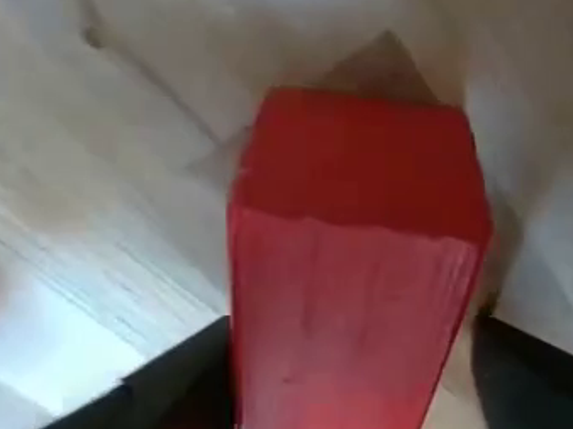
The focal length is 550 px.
(1) How much do the fingers need to go left or right to get in line with the red block?
Solution: left by 0.004 m
(2) How far above or below the gripper's pointing line is the red block in the wrist camera image?
(a) up by 0.027 m
(b) down by 0.027 m
Solution: a
